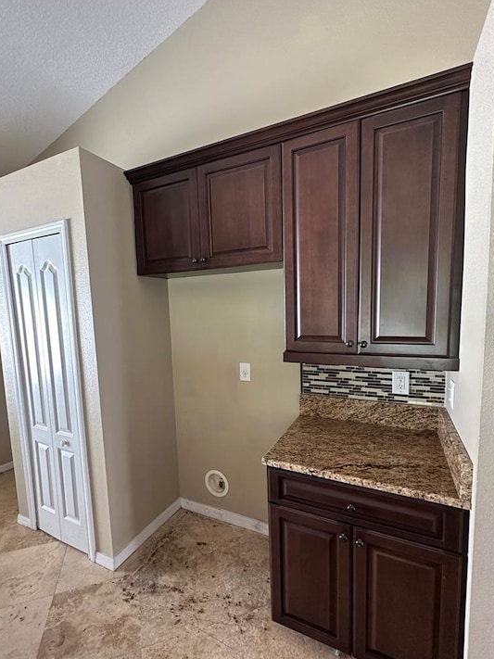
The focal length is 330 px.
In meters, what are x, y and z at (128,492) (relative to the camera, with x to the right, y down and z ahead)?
(-0.78, 1.06, 2.08)

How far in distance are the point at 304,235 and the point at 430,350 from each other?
74cm

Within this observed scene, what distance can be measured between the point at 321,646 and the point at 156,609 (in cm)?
85

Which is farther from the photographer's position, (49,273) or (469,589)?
(49,273)

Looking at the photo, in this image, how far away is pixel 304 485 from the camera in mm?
1405

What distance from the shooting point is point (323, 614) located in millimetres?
1420

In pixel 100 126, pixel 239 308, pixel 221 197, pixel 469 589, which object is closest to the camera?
pixel 469 589

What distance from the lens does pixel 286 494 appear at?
145cm

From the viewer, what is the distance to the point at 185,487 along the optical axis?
2572mm

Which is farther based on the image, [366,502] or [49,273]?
[49,273]

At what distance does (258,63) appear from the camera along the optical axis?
203 centimetres

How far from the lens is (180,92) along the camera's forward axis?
2285 millimetres

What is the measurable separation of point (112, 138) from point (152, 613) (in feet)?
10.3

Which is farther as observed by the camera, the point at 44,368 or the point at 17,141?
the point at 17,141

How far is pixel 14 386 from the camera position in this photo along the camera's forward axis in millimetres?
2234

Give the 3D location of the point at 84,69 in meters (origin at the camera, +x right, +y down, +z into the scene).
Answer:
(-1.13, -1.80, 2.33)

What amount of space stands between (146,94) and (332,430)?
257 centimetres

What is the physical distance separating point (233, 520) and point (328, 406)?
121 cm

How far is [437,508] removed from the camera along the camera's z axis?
1.19 m

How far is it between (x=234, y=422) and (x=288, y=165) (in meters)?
1.62

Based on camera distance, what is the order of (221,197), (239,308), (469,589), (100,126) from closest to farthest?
1. (469,589)
2. (221,197)
3. (239,308)
4. (100,126)

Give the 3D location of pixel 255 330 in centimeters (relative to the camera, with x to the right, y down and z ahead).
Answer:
(5, 1, 217)

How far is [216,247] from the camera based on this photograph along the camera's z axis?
1855mm
